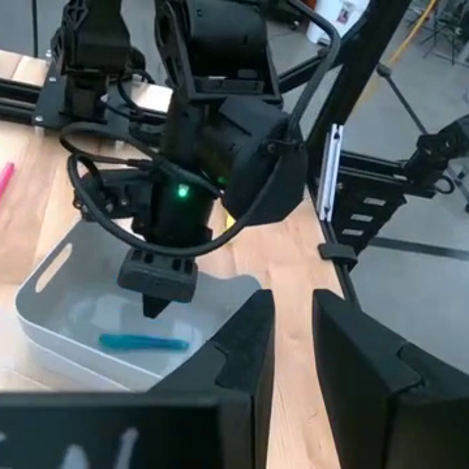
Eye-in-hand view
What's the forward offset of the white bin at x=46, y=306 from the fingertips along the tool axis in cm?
24.9
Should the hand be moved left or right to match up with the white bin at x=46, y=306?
left
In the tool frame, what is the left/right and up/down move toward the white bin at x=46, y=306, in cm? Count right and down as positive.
(-20.8, 13.8)
